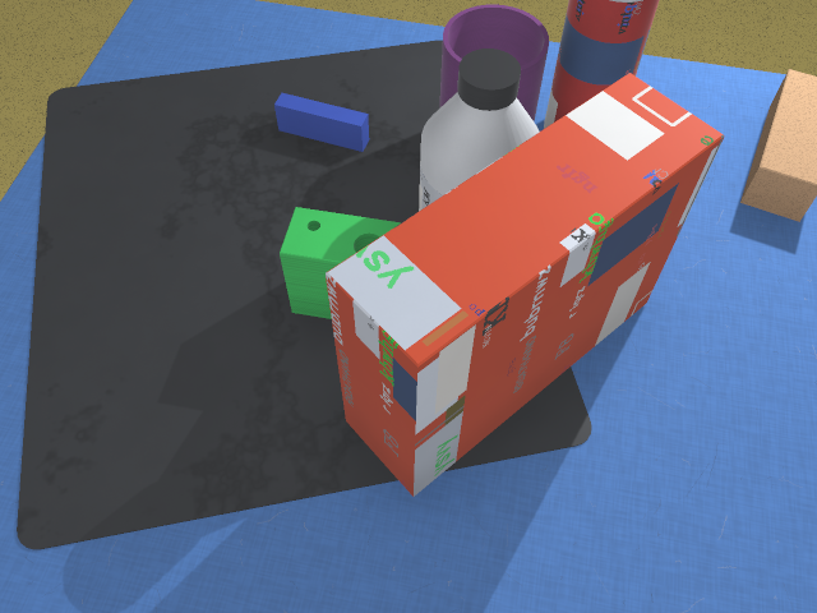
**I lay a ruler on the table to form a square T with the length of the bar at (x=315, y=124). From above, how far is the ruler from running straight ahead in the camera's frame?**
Around 19°.

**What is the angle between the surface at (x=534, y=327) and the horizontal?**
Around 90°.

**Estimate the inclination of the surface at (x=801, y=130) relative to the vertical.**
Around 90°.

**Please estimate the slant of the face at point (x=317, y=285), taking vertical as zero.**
Around 0°.

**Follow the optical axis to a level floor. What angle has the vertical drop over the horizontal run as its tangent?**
Around 57°.

